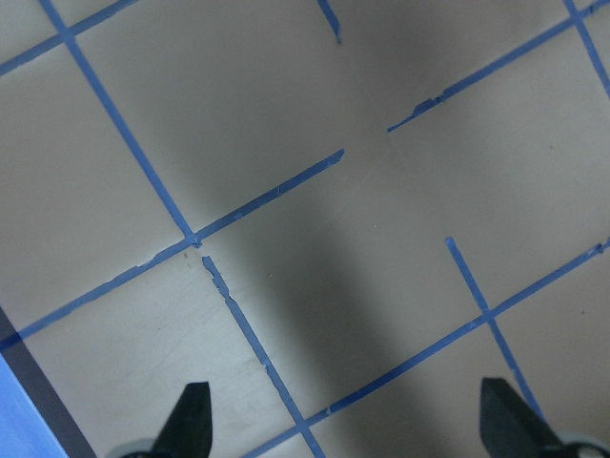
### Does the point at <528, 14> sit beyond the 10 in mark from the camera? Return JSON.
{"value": true}

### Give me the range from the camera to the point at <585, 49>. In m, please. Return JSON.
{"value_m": 0.489}

